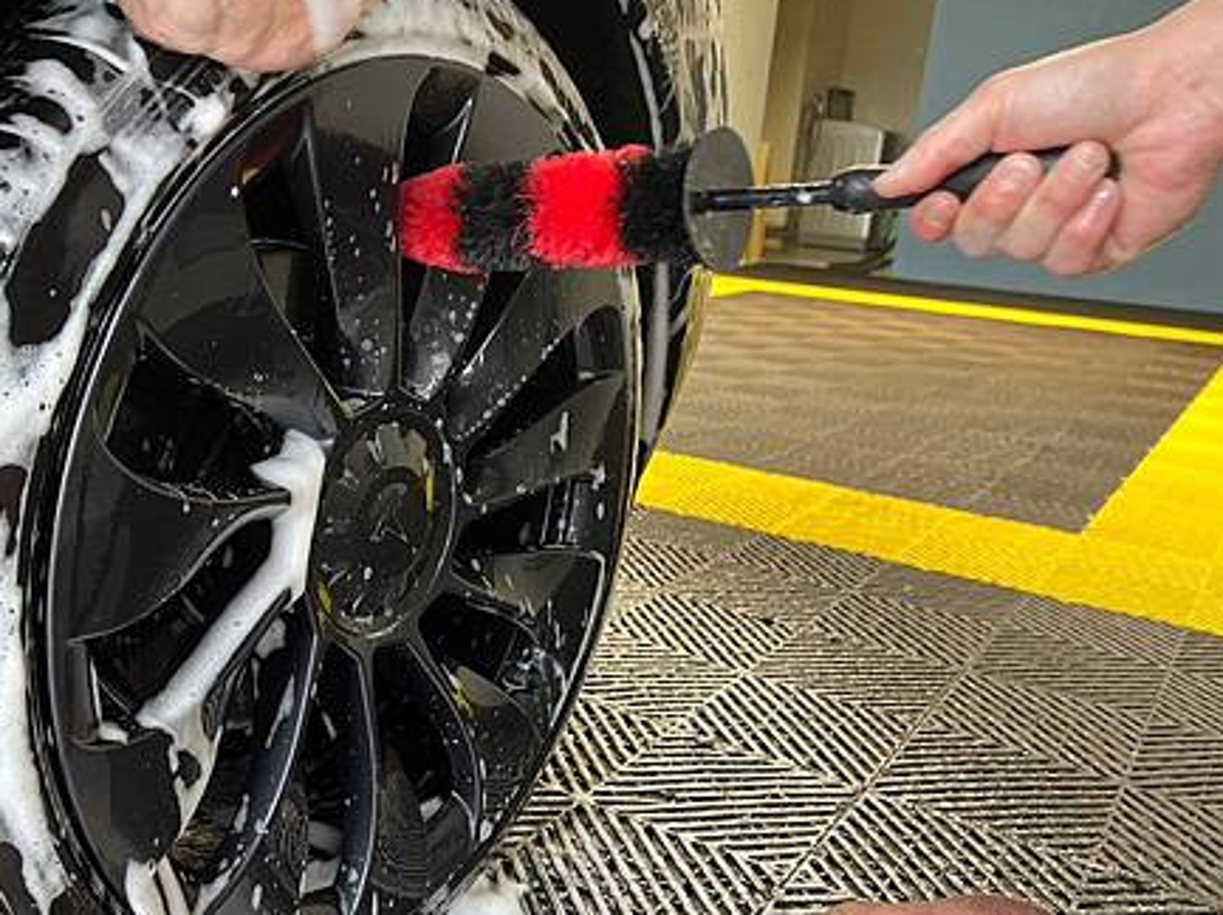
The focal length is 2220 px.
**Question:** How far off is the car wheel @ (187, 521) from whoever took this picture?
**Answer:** 1.312 meters, roughly.

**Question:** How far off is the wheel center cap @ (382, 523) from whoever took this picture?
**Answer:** 1.444 meters, roughly.

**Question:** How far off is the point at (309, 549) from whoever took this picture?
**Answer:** 1.391 meters, roughly.

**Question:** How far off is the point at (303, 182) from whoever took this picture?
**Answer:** 1.360 meters, roughly.

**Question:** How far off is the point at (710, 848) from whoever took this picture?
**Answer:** 1.933 meters, roughly.

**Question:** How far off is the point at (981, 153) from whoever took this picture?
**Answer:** 1.463 meters, roughly.

